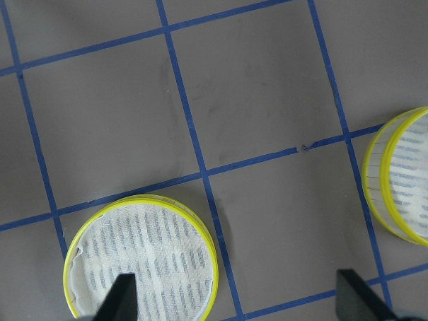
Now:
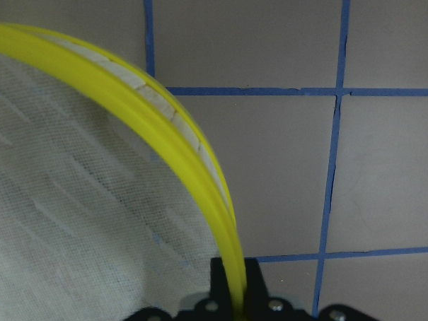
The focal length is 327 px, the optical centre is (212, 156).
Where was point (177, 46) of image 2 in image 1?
[358, 99]
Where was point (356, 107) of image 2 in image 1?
out of view
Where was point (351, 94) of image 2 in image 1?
out of view
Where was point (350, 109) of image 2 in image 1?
out of view
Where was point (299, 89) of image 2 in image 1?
out of view
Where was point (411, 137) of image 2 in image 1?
out of view
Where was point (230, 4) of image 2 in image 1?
[387, 61]
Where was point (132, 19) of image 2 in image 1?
[323, 90]
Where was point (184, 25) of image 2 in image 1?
[359, 84]
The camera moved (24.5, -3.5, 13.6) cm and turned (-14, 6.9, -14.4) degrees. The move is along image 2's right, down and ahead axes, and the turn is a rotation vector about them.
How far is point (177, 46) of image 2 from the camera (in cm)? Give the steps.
Same point in image 1: (358, 99)
Lens distortion: small
With the camera's turn undone = (358, 99) rotated by (14, -6.9, 14.4) degrees = (340, 52)
Parallax in x = 340 − 177 = 163 px
Pixels from centre = 340 − 212 = 128 px
Depth = (focal length × move right − pixels from centre × move ahead) ÷ parallax = (327 × 24.5 − 128 × 13.6) ÷ 163 = (8011.5 − 1740.8) ÷ 163 = 6270.7 ÷ 163 = 38.5 cm
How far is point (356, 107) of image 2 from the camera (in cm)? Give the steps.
Same point in image 1: out of view, so can't triangulate
Depth ≈ 43.0 cm
